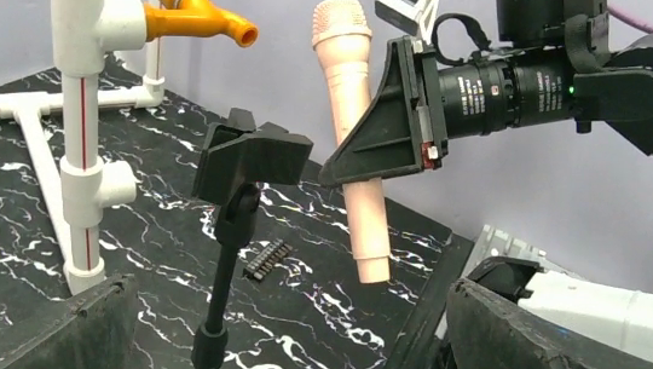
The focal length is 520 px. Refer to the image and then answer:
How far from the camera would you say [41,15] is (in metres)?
0.82

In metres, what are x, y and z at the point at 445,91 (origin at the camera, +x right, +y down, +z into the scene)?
(0.089, -0.069, 0.404)

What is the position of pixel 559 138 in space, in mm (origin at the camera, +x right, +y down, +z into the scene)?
(305, -59, 707)

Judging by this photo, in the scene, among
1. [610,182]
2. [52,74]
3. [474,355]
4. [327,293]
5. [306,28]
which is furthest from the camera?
[52,74]

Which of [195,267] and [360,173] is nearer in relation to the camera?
[360,173]

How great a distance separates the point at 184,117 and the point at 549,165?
553mm

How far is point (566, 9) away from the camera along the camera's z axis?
0.38m

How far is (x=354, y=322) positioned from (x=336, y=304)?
3.1 centimetres

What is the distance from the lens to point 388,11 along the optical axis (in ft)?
1.42

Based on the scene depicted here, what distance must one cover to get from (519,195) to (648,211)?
6.27 inches

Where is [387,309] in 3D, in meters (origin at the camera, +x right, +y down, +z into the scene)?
(0.073, 0.150, 0.623)

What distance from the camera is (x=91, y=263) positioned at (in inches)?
19.06

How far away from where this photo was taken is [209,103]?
91.4 cm

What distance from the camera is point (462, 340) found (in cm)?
13.7

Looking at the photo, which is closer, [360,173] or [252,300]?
[360,173]

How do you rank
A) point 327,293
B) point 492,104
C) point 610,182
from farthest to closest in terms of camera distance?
point 610,182 > point 327,293 > point 492,104

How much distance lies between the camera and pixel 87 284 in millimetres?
496

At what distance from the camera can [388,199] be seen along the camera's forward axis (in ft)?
2.67

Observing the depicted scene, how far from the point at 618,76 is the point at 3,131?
0.73m

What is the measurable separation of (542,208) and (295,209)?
351 millimetres

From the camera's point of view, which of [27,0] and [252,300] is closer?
[252,300]

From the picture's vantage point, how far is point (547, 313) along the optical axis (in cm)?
44.6

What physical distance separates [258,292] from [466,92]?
325 millimetres
